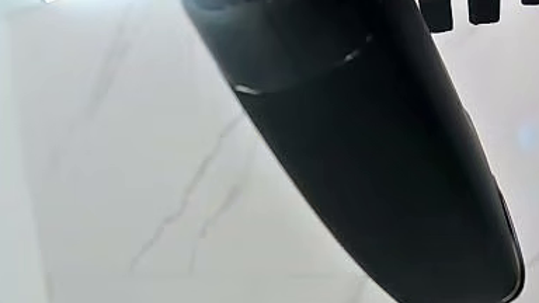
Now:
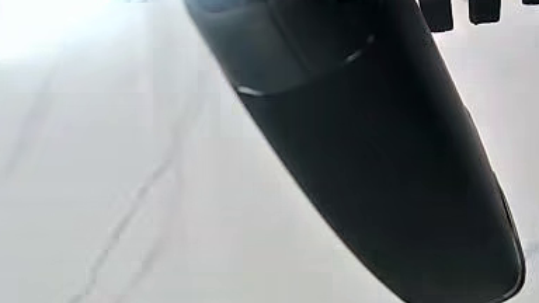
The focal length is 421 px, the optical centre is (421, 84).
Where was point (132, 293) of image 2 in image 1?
[220, 219]
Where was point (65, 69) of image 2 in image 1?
[134, 13]
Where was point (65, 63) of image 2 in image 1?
[134, 7]
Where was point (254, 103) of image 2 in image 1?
on the gripper
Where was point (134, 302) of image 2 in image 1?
[222, 226]
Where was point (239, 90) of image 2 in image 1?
on the gripper
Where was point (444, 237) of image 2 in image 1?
on the gripper
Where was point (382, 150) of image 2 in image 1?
on the gripper
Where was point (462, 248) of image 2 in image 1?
on the gripper
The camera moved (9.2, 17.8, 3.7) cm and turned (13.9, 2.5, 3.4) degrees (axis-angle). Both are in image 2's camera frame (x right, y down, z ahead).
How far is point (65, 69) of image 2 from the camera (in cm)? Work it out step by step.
Same point in image 1: (134, 13)
Lens distortion: small
Corrected for the turn = (134, 13) rotated by (-13.9, -2.5, -3.4) degrees = (107, 133)
Shift in y = 133 - 69 = 64 px
Pixels from centre = 133 - 84 = 49 px
Depth = (focal length * move down - pixels from centre * move ahead) / shift = (421 * 17.8 - 49 * 3.7) / 64 = (7493.8 - 181.3) / 64 = 7312.5 / 64 = 114.3 cm
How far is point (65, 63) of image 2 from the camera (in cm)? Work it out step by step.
Same point in image 1: (134, 7)
Lens distortion: small
Corrected for the turn = (134, 7) rotated by (-13.9, -2.5, -3.4) degrees = (108, 127)
Shift in y = 127 - 63 = 64 px
Pixels from centre = 127 - 84 = 43 px
Depth = (focal length * move down - pixels from centre * move ahead) / shift = (421 * 17.8 - 43 * 3.7) / 64 = (7493.8 - 159.1) / 64 = 7334.7 / 64 = 114.6 cm
